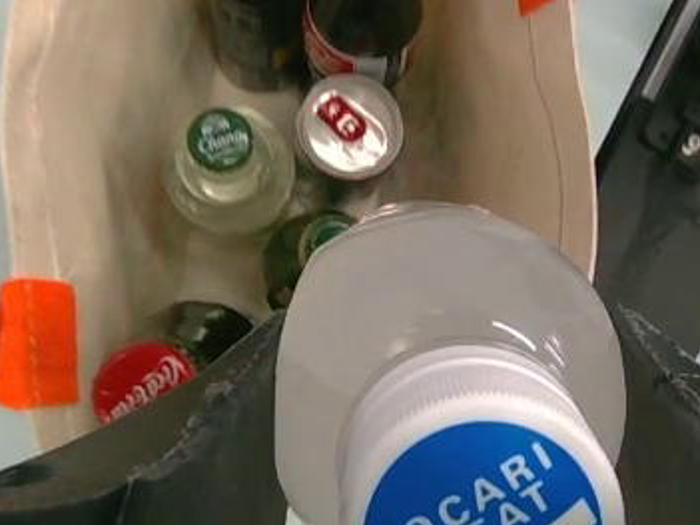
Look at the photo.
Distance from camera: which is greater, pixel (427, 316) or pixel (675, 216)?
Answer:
Pixel (675, 216)
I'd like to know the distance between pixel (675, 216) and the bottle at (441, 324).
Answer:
46.1 cm
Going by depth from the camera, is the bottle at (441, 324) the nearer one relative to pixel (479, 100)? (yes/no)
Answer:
Yes
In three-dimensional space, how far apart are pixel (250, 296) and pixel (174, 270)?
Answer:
4.6 cm
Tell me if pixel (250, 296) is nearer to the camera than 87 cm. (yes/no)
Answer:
Yes
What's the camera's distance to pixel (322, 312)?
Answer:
12.4 cm
